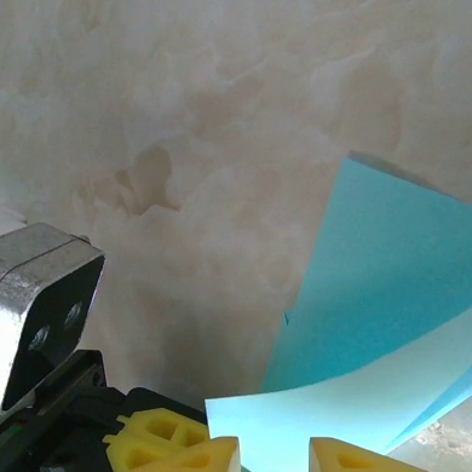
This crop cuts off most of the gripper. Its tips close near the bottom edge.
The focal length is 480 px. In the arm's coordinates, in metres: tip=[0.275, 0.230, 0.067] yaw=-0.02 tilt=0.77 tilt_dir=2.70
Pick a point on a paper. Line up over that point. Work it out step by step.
Paper: pixel (430, 293)
Spot straight below the gripper: (391, 390)
Error right in the image ≈ 0.006 m
Error up in the image ≈ 0.026 m
Image right, in the arm's axes = (cos(yaw), sin(yaw)) = (cos(-0.02), sin(-0.02)) = (1.000, -0.020)
Image up, in the arm's axes = (-sin(yaw), cos(yaw)) = (0.020, 1.000)
Move = error right * image right + error up * image up = 0.006 * (1.000, -0.020) + 0.026 * (0.020, 1.000) = (0.007, 0.026) m
New position = tip + move = (0.275, 0.230) + (0.007, 0.026) = (0.282, 0.256) m
Length of the move = sqrt(0.007^2 + 0.026^2) = 0.027 m
Lined up before moving (within 0.02 m)? 0.027 >= 0.02, so no
